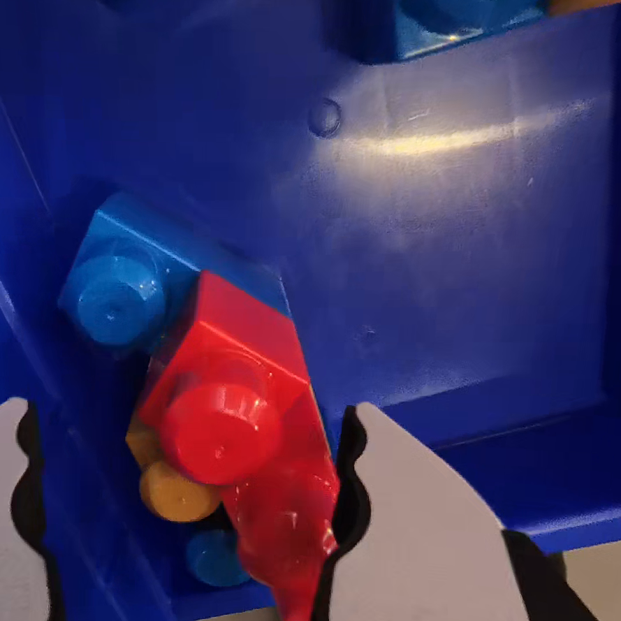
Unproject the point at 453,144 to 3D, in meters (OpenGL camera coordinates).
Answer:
(0.040, 0.047, -0.200)

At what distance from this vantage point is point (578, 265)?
0.718 feet

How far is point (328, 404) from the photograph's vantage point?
22.5 centimetres

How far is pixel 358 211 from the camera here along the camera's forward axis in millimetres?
202

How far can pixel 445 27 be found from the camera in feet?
0.474

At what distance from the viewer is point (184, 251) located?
16.3 cm

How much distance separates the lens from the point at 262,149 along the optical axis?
19.1 cm

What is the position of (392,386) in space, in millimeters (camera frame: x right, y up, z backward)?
(29, -31, -226)

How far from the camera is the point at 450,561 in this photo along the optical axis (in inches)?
3.28

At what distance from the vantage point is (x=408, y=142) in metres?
0.198

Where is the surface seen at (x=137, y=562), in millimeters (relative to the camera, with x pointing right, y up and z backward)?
(-60, -87, -176)

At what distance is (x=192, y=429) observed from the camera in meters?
0.115
